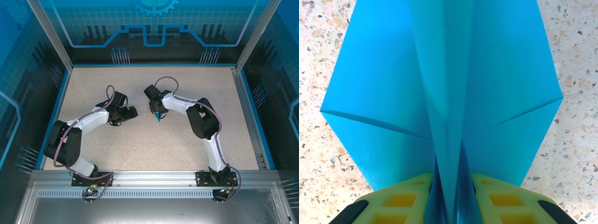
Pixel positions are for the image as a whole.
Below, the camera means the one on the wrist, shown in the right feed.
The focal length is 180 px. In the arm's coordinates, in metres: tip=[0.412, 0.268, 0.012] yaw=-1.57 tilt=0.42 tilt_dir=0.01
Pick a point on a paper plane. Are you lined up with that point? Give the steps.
Paper plane: at (388, 89)
Where the gripper would land: (451, 181)
Gap right in the image ≈ -0.028 m
Gap up in the image ≈ 0.046 m
Image right, in the arm's axes = (cos(yaw), sin(yaw)) = (cos(-1.57), sin(-1.57)) = (0.001, -1.000)
Image up, in the arm's axes = (-sin(yaw), cos(yaw)) = (1.000, 0.001)
Move = gap right · image right + gap up · image up = -0.028 · (0.001, -1.000) + 0.046 · (1.000, 0.001) = (0.046, 0.028) m
New position = tip + move = (0.412, 0.268) + (0.046, 0.028) = (0.458, 0.296) m
Distance to move = √(0.046² + 0.028²) = 0.054 m
Lined up (within 0.02 m)? 0.054 ≥ 0.02, so no
